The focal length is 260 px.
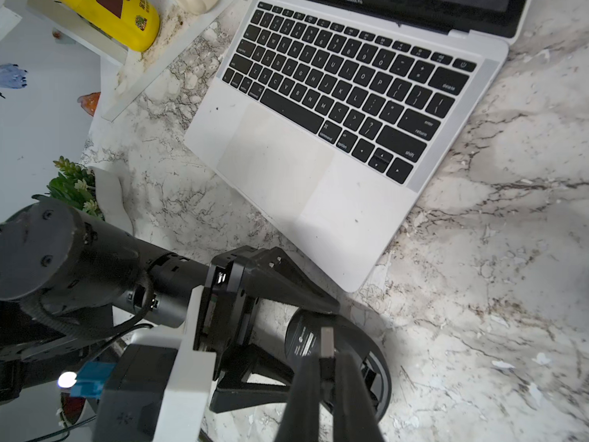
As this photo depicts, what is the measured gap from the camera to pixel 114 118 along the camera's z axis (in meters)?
0.509

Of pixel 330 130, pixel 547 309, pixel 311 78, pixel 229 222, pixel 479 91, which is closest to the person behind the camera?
pixel 547 309

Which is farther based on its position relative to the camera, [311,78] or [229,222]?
[229,222]

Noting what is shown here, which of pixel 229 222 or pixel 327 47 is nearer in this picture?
pixel 327 47

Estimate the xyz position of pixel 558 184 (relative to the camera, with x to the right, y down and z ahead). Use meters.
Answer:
(0.173, -0.022, 0.155)

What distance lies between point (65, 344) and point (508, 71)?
376 mm

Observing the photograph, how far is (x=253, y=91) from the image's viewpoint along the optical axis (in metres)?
0.316

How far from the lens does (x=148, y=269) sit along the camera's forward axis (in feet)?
0.682

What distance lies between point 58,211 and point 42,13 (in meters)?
0.410

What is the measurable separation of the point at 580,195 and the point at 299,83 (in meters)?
0.247

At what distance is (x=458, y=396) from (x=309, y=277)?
0.139 m

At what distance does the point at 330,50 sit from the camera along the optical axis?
0.862 feet

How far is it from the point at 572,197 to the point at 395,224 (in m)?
0.111

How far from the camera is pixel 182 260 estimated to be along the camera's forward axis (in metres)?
0.229

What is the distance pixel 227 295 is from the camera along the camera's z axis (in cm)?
19.1

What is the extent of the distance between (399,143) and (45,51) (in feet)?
2.269

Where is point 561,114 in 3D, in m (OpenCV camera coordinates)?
(0.180, -0.067, 0.159)

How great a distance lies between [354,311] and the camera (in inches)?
8.56

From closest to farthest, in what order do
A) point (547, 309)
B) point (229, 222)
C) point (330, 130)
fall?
point (547, 309) → point (330, 130) → point (229, 222)

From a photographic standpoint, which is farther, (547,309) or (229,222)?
(229,222)

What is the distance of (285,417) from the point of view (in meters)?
0.068

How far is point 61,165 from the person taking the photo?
408mm

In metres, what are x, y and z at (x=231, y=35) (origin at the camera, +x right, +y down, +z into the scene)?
(-0.084, -0.235, 0.368)
